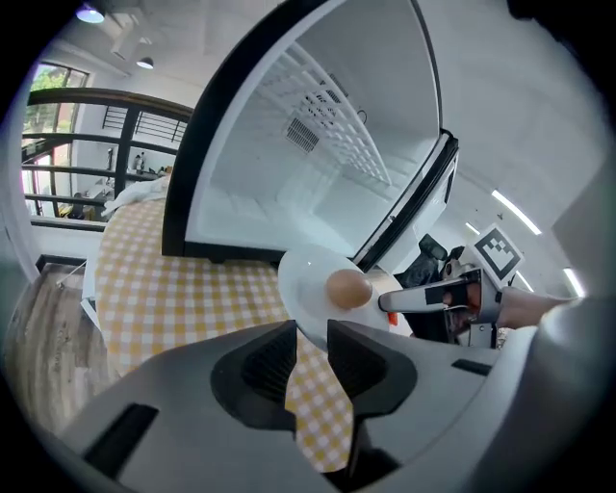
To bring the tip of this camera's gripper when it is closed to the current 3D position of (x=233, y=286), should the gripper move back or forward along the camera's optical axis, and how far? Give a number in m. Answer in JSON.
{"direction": "forward", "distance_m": 0.073}

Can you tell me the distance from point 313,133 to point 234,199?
26.5cm

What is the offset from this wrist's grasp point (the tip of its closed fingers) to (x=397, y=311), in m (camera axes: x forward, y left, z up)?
(0.046, -0.102, -0.026)

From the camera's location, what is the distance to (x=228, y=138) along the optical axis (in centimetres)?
22.4

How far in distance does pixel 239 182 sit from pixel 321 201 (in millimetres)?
271

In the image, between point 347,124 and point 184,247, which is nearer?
point 184,247

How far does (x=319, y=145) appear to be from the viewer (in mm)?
347

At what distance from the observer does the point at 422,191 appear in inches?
11.87

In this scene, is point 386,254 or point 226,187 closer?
point 226,187

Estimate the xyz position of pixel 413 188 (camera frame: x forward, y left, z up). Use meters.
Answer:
(0.317, -0.271, 0.157)

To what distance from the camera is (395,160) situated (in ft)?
1.077

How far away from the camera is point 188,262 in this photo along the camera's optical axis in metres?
0.165

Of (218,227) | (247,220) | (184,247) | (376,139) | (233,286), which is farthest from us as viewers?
(376,139)

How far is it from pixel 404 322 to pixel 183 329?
19.68 inches

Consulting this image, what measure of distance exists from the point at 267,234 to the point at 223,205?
7.9 cm

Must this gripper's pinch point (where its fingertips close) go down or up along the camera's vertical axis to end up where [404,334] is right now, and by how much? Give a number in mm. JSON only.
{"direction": "down", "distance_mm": 174}

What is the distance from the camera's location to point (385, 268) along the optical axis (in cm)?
39.2

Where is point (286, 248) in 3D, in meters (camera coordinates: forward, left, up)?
(0.218, 0.035, -0.001)

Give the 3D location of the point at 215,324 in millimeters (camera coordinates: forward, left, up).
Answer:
(130, 102, -83)

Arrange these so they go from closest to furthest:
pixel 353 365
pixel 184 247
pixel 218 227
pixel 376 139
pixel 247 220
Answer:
pixel 353 365 < pixel 184 247 < pixel 218 227 < pixel 247 220 < pixel 376 139

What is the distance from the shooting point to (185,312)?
0.119 metres

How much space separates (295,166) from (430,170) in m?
0.357

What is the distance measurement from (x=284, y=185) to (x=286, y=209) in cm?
7.0

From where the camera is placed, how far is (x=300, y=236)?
26.8 cm

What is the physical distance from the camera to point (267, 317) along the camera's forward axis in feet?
0.574

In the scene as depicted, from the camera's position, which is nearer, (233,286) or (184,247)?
(184,247)

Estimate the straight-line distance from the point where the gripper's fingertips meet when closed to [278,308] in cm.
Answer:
10.7
